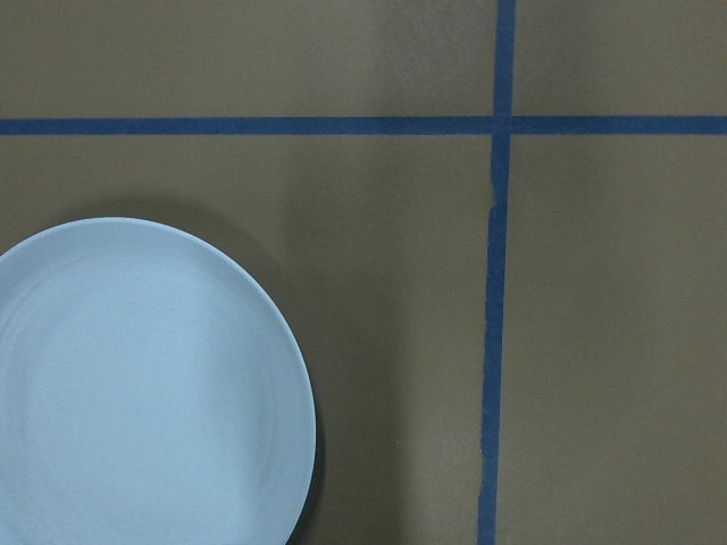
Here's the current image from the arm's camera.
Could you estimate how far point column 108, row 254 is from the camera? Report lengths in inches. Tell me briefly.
About 12 inches.

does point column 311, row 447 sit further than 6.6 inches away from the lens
Yes.

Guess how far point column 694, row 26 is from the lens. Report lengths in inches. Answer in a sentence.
The depth is 11 inches.

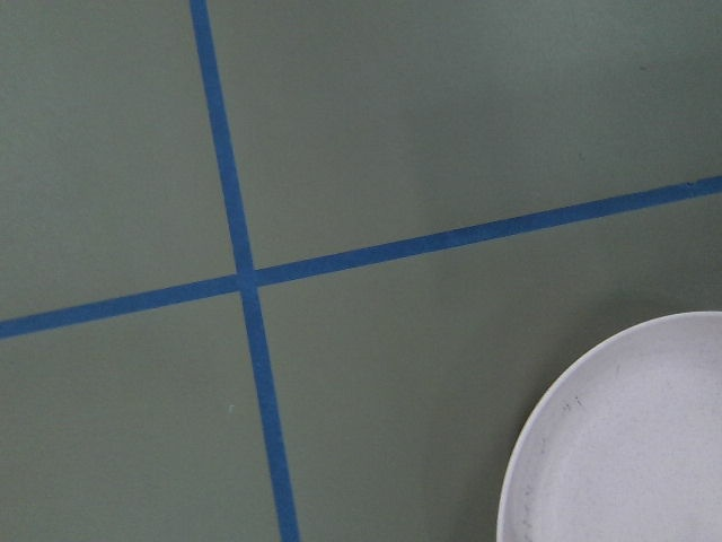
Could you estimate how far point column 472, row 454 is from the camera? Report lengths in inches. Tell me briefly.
About 10 inches.

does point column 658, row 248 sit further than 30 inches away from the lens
No.

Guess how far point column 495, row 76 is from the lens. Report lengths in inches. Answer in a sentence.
The depth is 11 inches.

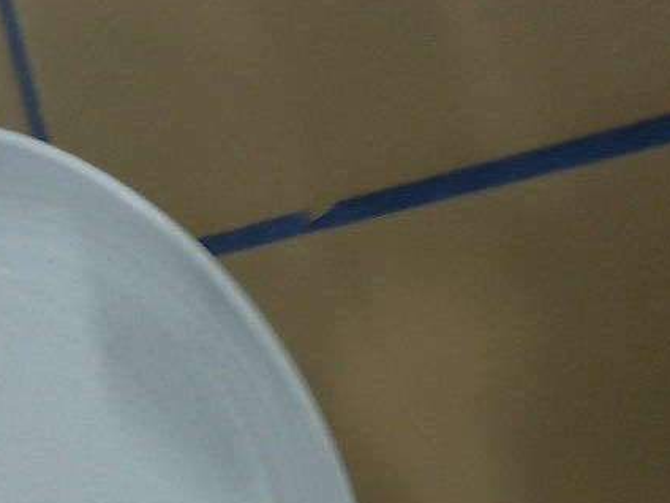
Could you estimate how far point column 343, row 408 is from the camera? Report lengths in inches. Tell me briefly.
About 12 inches.

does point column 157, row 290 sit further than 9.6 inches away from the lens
No.

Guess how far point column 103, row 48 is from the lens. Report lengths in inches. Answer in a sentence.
The depth is 13 inches.

